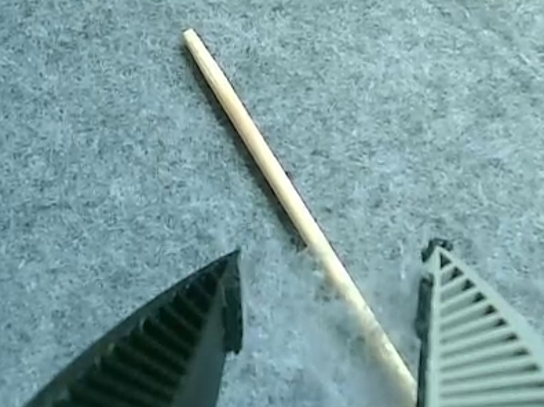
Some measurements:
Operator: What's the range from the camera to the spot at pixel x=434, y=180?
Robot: Approx. 18.6 centimetres
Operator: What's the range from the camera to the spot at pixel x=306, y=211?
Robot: Approx. 18.0 centimetres
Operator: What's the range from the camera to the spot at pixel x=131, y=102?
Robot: Approx. 19.3 centimetres
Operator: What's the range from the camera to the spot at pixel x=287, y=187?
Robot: Approx. 18.0 centimetres
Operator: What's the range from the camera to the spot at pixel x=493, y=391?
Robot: Approx. 9.6 centimetres
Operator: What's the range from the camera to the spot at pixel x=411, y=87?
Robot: Approx. 19.4 centimetres
